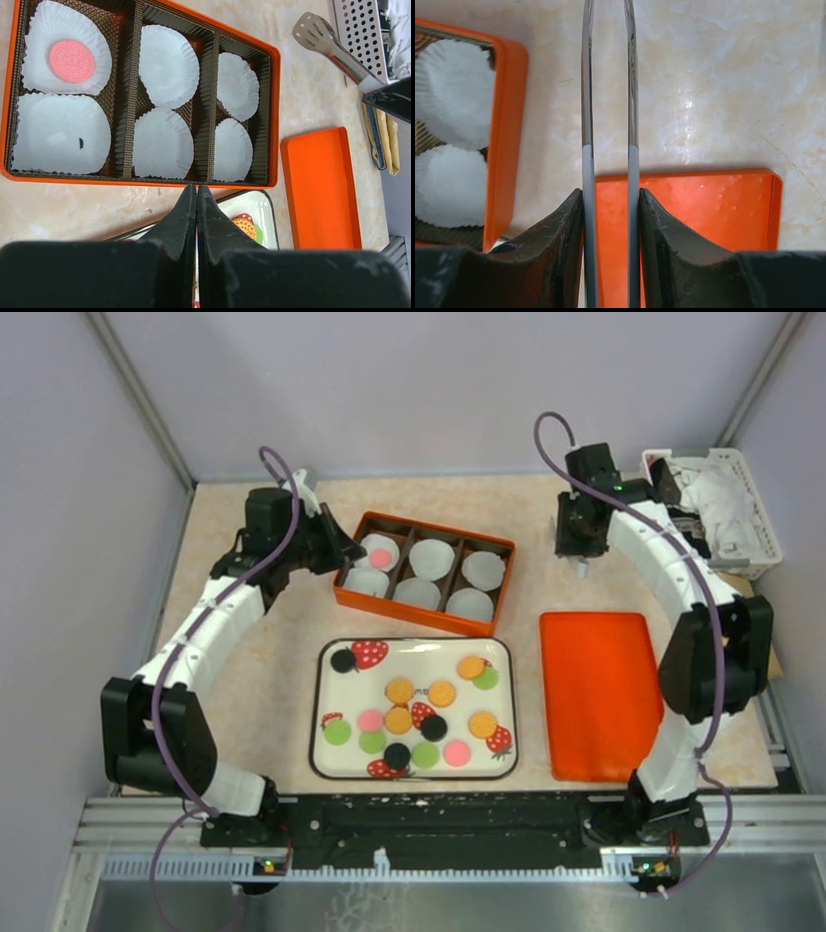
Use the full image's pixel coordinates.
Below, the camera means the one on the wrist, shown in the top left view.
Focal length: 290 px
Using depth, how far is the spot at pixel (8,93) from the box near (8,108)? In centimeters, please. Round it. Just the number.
1
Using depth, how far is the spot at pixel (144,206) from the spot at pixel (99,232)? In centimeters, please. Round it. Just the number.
6
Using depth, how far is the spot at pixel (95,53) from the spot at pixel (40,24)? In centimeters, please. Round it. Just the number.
6
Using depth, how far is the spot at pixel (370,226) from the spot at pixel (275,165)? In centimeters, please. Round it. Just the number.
43
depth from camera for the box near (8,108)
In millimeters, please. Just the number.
217
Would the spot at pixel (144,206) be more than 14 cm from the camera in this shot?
Yes.
